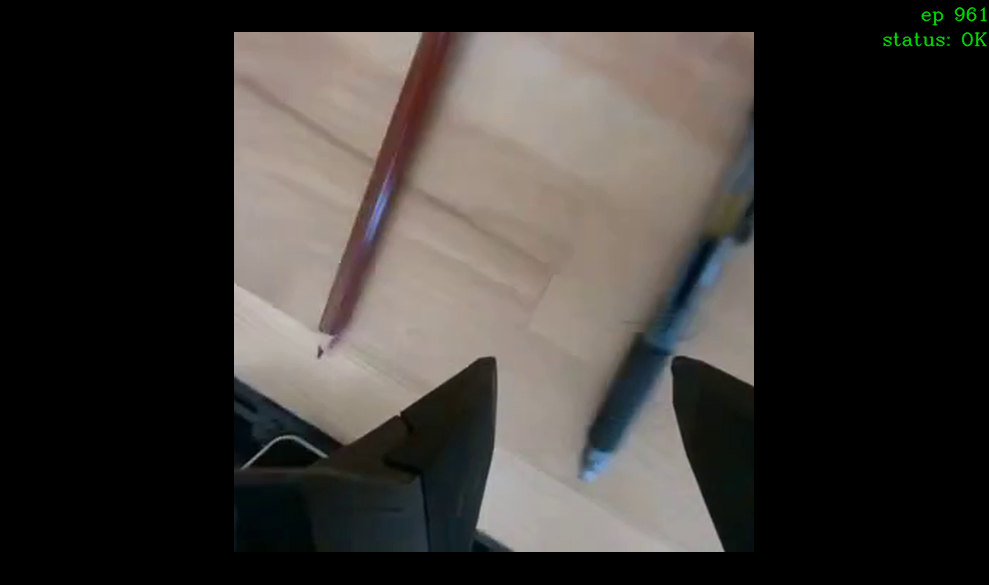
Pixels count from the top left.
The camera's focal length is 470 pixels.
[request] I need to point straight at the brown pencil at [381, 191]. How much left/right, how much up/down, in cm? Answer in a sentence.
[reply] To line the gripper up with the brown pencil at [381, 191], it should move 5.4cm to the left and 3.7cm up.
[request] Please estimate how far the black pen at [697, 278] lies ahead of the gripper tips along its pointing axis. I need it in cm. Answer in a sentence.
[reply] Ignoring sideways offset, the black pen at [697, 278] is ahead of the fingertips along the tool axis by 1.6cm.
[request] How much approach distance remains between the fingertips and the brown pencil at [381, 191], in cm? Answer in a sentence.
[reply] For the fingertips to be even with the brown pencil at [381, 191], the arm must advance 3.5cm.
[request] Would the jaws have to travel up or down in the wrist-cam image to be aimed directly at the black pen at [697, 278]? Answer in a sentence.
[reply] In the gripper's camera frame, the direction toward the black pen at [697, 278] is up.
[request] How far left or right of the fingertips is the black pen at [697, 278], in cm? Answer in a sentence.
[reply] Centering the tool tip on the black pen at [697, 278] calls for a sideways translation of 2.9cm to the right.
